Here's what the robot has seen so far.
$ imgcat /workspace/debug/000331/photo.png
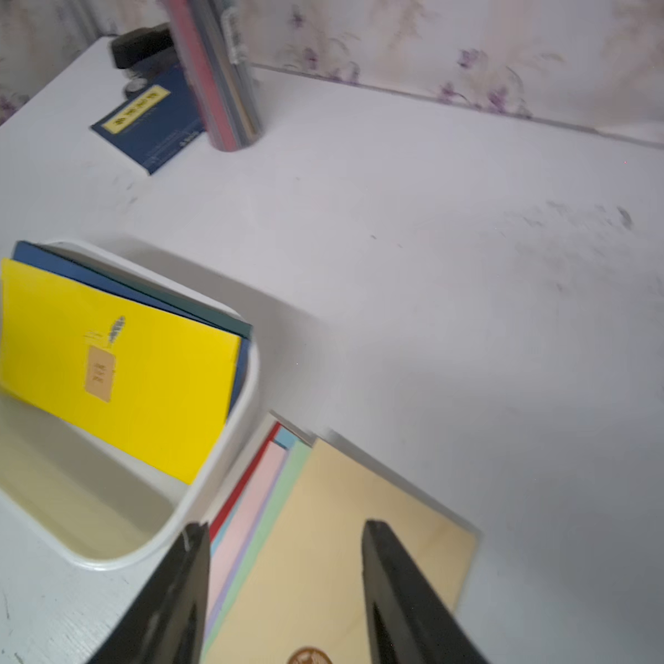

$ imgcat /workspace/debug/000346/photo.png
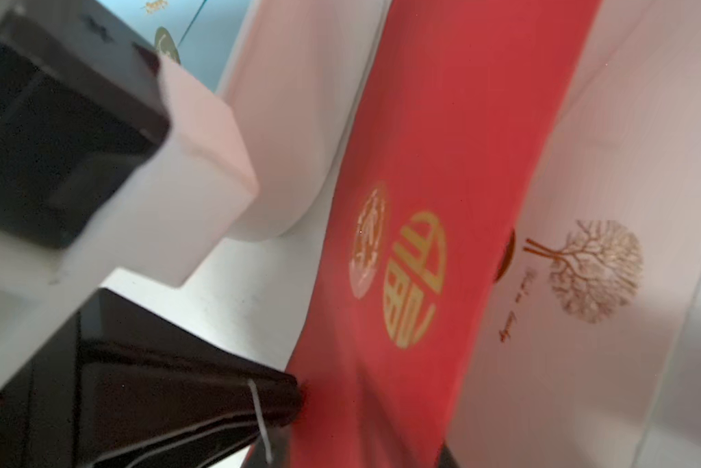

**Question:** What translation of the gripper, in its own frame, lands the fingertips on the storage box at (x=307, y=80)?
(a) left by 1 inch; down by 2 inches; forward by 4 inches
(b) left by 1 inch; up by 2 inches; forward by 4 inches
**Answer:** b

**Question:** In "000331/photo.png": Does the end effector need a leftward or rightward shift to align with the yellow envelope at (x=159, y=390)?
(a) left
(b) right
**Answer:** a

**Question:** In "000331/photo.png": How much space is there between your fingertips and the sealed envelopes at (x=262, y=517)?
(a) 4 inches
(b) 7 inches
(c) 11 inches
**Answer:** b

